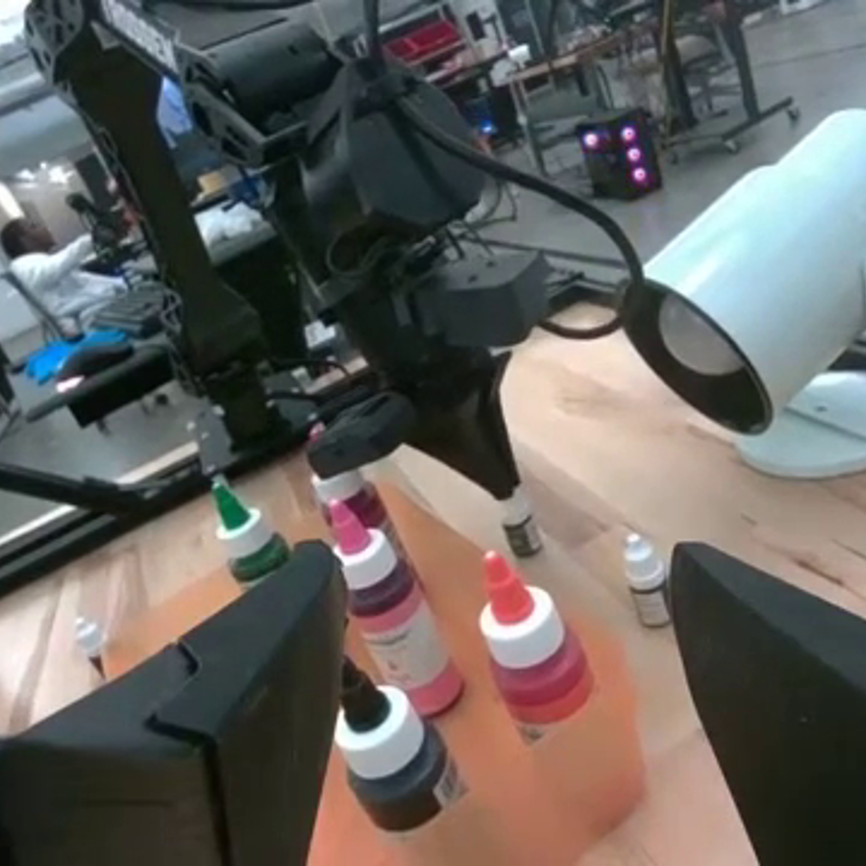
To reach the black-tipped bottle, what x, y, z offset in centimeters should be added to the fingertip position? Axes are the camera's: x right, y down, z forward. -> (-2.1, 9.2, 14.3)
